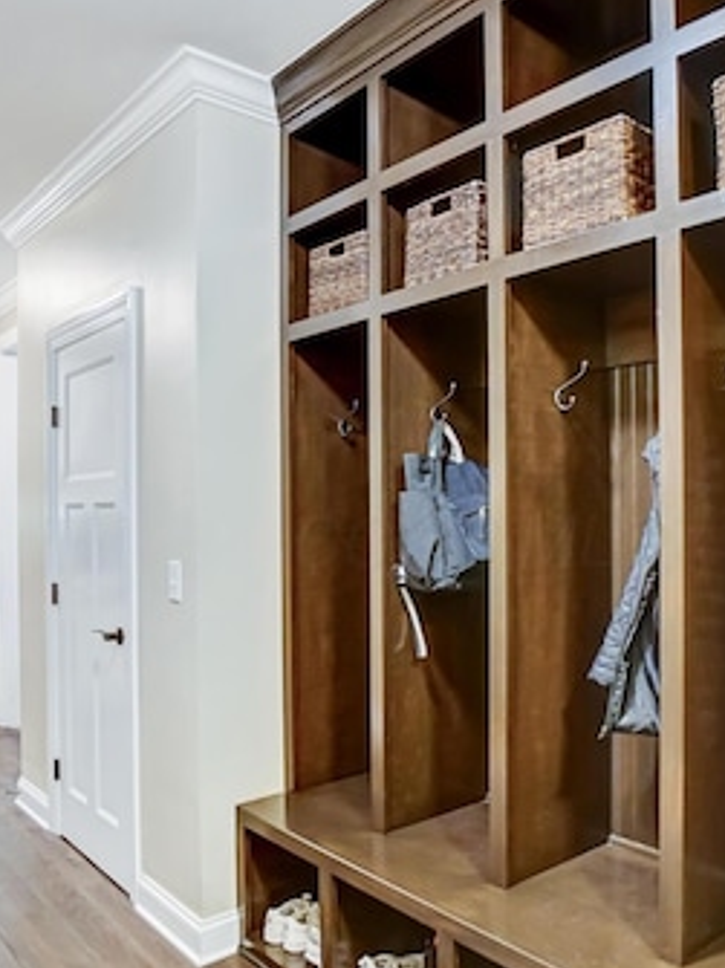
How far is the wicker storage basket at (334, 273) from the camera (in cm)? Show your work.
Edge pixels: (366, 232), (309, 315)
True size across the view ≈ 30.4 cm
Size in pixels = sqrt((366 - 309)^2 + (315 - 232)^2) = 101 px
Focal length ≈ 870 px
Distance = focal length * true size / size in pixels = 870 * 30.4 / 101 = 261.9 cm
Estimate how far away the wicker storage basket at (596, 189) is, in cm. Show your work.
Edge pixels: (521, 199), (653, 154)
True size across the view ≈ 30.8 cm
Size in pixels = sqrt((653 - 521)^2 + (199 - 154)^2) = 139 px
Distance = focal length * true size / size in pixels = 870 * 30.8 / 139 = 192.8 cm
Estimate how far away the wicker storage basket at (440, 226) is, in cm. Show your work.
Edge pixels: (485, 182), (404, 286)
True size across the view ≈ 34.3 cm
Size in pixels = sqrt((485 - 404)^2 + (286 - 182)^2) = 132 px
Distance = focal length * true size / size in pixels = 870 * 34.3 / 132 = 226.1 cm
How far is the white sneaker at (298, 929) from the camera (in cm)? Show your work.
Edge pixels: (307, 896), (302, 957)
True size across the view ≈ 17.8 cm
Size in pixels = sqrt((307 - 302)^2 + (957 - 896)^2) = 61 px
Distance = focal length * true size / size in pixels = 870 * 17.8 / 61 = 253.9 cm
